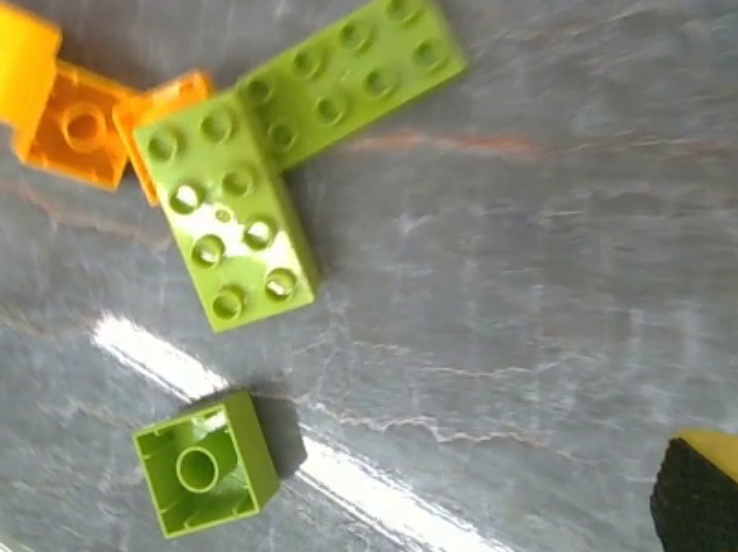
<question>Which direction, right or left as seen by the camera, moves the lime green lego seen at (392,50) horizontally farther from the lime green studded brick seen at (219,186)?</question>
<answer>right</answer>
<question>If I tell a helper to swap the lime green studded brick seen at (219,186) with the lime green lego seen at (392,50), in which direction would they carry the lime green lego seen at (392,50) across the image, left or right?</question>
<answer>left</answer>
